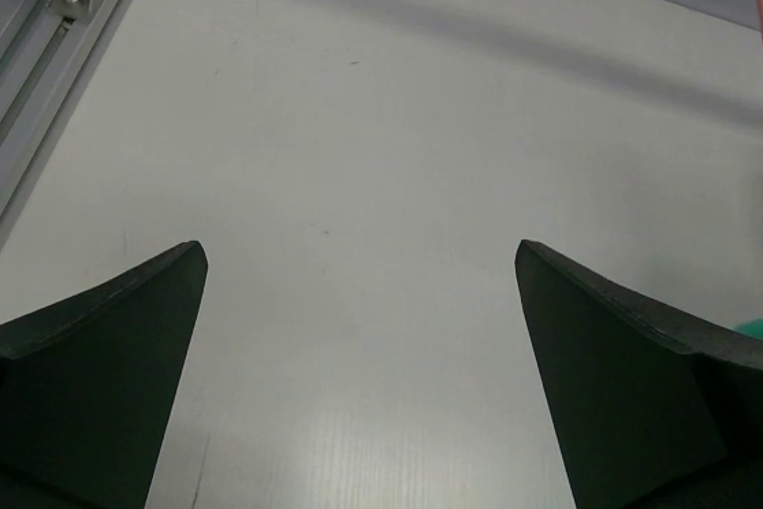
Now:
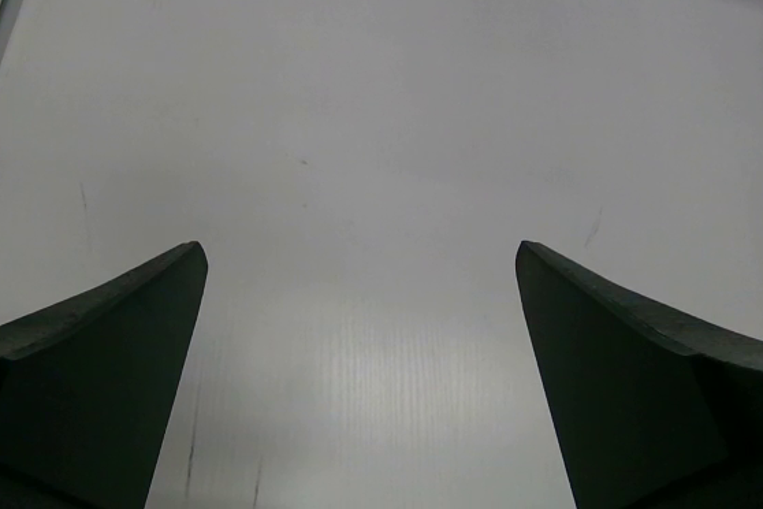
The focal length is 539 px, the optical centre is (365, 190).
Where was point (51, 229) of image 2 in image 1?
[91, 272]
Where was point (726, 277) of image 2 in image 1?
hidden
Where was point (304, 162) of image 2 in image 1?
[326, 232]
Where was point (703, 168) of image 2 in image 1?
[695, 272]
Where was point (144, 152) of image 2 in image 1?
[183, 210]
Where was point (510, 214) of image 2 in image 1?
[513, 298]
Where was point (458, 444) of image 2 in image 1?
out of view
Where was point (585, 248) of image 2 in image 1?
hidden
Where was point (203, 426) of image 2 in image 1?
[209, 475]
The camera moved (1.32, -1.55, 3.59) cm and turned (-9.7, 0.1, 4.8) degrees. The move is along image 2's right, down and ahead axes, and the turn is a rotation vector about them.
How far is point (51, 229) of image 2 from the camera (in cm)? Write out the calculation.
In image 1: (91, 272)
Lens distortion: small
With the camera's turn undone = (91, 272) rotated by (9.7, -0.1, -4.8) degrees = (98, 203)
Shift in x = 98 − 51 = 47 px
Pixels from centre = 98 − 365 = -267 px
Depth = (focal length × move right − pixels from centre × move ahead) / shift = (539 × 1.32 − (-267) × 3.59) / 47 = (711.48 − (-958.53)) / 47 = 1670.01 / 47 = 35.5 cm
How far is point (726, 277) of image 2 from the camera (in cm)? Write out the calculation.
In image 1: hidden, so can't triangulate
Depth by eye ≈ 44.2 cm
